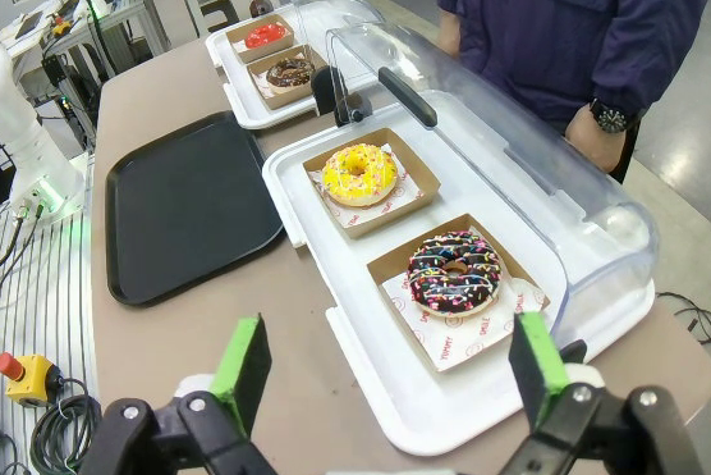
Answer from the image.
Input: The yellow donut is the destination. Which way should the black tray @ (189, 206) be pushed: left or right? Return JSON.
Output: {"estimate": "right"}
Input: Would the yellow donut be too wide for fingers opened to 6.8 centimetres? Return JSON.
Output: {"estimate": true}
